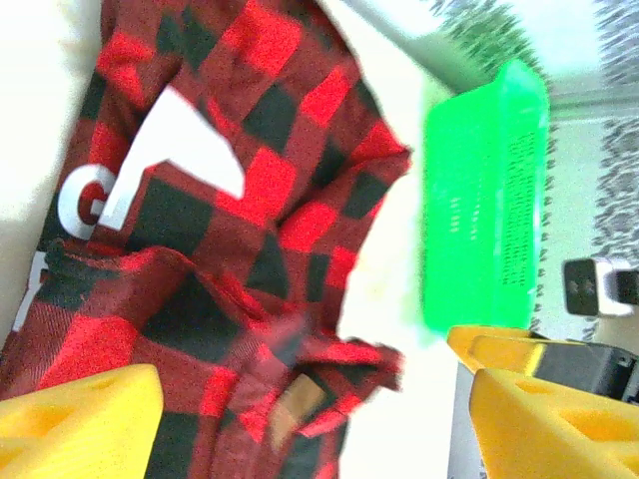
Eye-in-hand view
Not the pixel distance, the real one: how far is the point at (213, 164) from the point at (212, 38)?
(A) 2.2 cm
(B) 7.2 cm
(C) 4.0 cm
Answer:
B
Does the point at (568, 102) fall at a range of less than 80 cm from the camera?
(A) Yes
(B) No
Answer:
A
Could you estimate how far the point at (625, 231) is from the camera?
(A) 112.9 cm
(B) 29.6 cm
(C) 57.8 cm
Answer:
C
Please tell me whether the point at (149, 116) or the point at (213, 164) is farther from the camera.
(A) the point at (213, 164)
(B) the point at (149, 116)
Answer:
A
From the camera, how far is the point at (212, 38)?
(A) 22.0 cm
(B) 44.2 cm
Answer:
A
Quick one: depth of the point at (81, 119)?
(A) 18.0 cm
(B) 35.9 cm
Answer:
A
